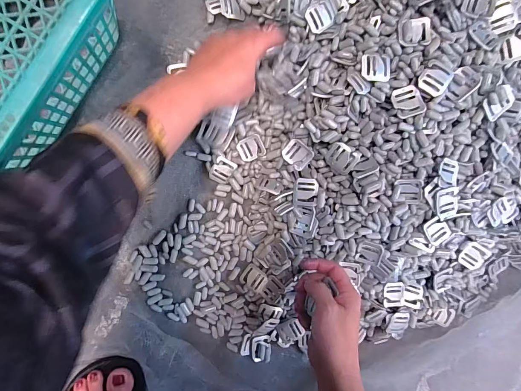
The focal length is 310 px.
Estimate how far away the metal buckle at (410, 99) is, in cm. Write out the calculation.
Edges: (393, 106), (421, 97)
True size ≈ 3.4 cm
Size in the image = √((421 - 393)² + (106 - 97)²) = 29 px
Depth = focal length · true size / size in the image = 310 · 3.4 / 29 = 36.3 cm
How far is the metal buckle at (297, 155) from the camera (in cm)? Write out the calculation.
Edges: (285, 145), (308, 164)
True size ≈ 3.7 cm
Size in the image = √((308 - 285)² + (164 - 145)²) = 30 px
Depth = focal length · true size / size in the image = 310 · 3.7 / 30 = 38.2 cm
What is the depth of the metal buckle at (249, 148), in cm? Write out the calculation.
Edges: (238, 153), (263, 142)
True size ≈ 3.6 cm
Size in the image = √((263 - 238)² + (153 - 142)²) = 27 px
Depth = focal length · true size / size in the image = 310 · 3.6 / 27 = 41.3 cm
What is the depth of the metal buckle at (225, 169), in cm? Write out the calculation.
Edges: (228, 159), (215, 181)
True size ≈ 3.5 cm
Size in the image = √((228 - 215)² + (181 - 159)²) = 26 px
Depth = focal length · true size / size in the image = 310 · 3.5 / 26 = 41.7 cm
